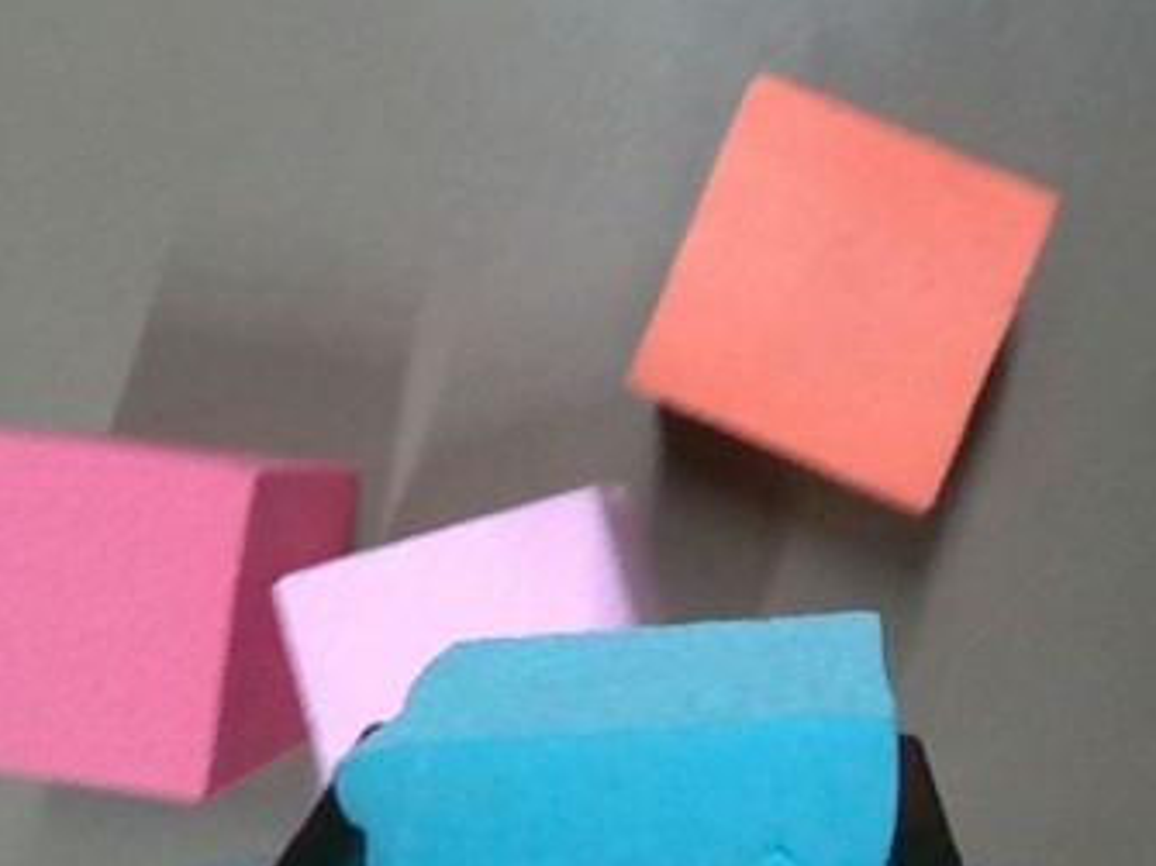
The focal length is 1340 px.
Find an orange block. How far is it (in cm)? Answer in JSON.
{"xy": [857, 260], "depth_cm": 24.1}
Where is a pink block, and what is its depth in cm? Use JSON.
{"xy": [98, 646], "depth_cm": 24.0}
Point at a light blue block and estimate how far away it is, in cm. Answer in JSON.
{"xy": [626, 829], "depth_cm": 12.3}
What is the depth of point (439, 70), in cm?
30.7
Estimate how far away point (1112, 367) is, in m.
0.296
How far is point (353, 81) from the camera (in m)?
0.308
